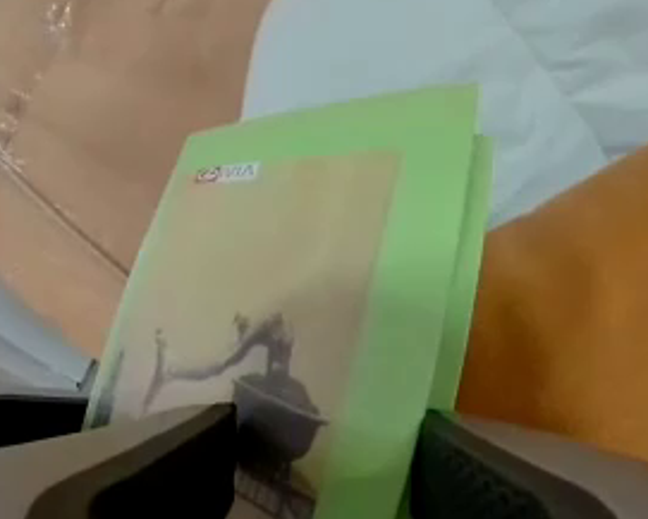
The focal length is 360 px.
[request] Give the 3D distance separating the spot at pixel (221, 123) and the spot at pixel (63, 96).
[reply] 0.26 meters
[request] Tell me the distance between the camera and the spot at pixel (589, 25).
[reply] 0.19 meters
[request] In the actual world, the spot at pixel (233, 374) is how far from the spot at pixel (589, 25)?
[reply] 0.31 meters
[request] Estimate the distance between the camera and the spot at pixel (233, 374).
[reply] 0.11 meters
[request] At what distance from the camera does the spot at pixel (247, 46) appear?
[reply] 0.39 meters
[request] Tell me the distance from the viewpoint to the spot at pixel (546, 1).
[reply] 0.20 meters
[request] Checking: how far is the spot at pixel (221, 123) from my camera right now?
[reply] 0.46 meters
